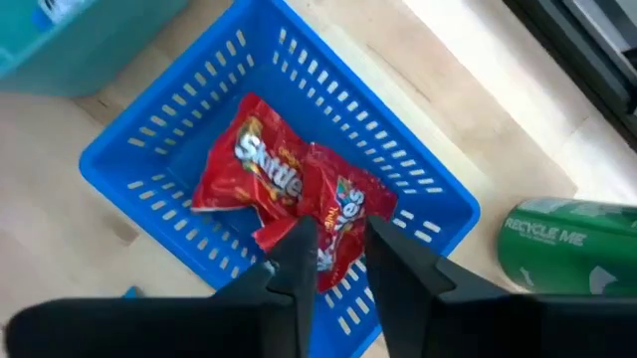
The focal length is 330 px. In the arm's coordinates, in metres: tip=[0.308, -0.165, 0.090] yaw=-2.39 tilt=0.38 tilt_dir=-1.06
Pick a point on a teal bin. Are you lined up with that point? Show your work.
Teal bin: pixel (61, 61)
Where the gripper would land: (325, 213)
Gap right in the picture ≈ -0.108 m
Gap up in the picture ≈ 0.064 m
Picture right, in the arm's axes = (cos(yaw), sin(yaw)) = (cos(-2.39), sin(-2.39)) = (-0.731, -0.683)
Picture up, in the arm's axes = (-sin(yaw), cos(yaw)) = (0.683, -0.731)
Move = gap right · picture right + gap up · picture up = -0.108 · (-0.731, -0.683) + 0.064 · (0.683, -0.731) = (0.123, 0.027) m
Goal = tip + move = (0.308, -0.165) + (0.123, 0.027) = (0.431, -0.138) m
Length of the move = √(0.123² + 0.027²) = 0.126 m
Lined up (within 0.02 m)? 0.126 ≥ 0.02, so no
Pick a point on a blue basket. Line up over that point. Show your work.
Blue basket: pixel (260, 54)
Where the gripper would land: (325, 213)
Gap right in the picture ≈ -0.036 m
Gap up in the picture ≈ 0.089 m
Picture right, in the arm's axes = (cos(yaw), sin(yaw)) = (cos(-2.39), sin(-2.39)) = (-0.731, -0.683)
Picture up, in the arm's axes = (-sin(yaw), cos(yaw)) = (0.683, -0.731)
Move = gap right · picture right + gap up · picture up = -0.036 · (-0.731, -0.683) + 0.089 · (0.683, -0.731) = (0.087, -0.040) m
Goal = tip + move = (0.308, -0.165) + (0.087, -0.040) = (0.395, -0.205) m
Length of the move = √(0.087² + (-0.040)²) = 0.096 m
Already lined up (within 0.02 m)? 0.096 ≥ 0.02, so no
